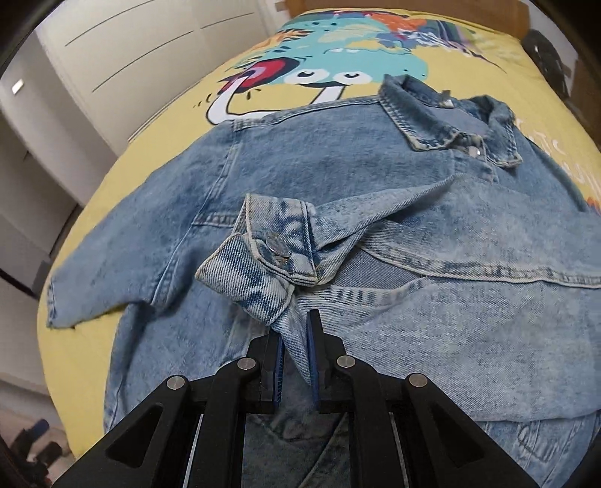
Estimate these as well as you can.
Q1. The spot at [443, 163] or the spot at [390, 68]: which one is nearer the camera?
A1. The spot at [443, 163]

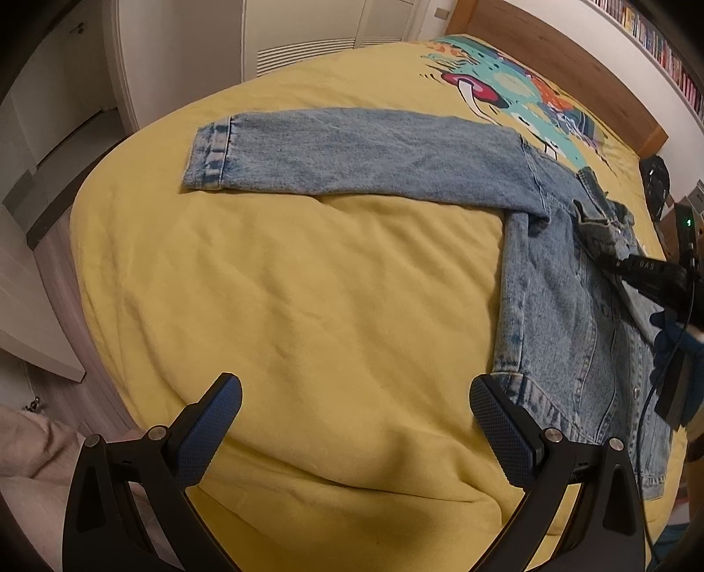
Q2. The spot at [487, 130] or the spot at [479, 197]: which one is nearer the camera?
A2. The spot at [479, 197]

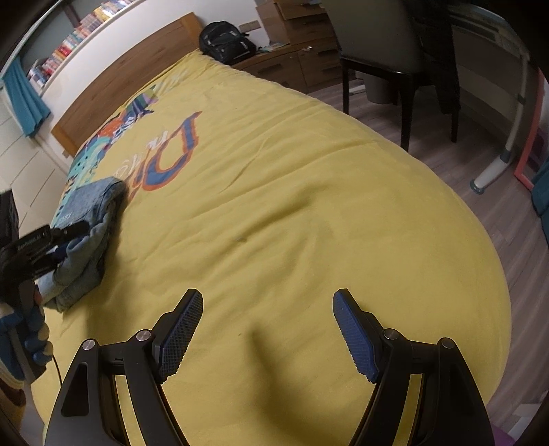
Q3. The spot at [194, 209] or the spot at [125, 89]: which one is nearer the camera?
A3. The spot at [194, 209]

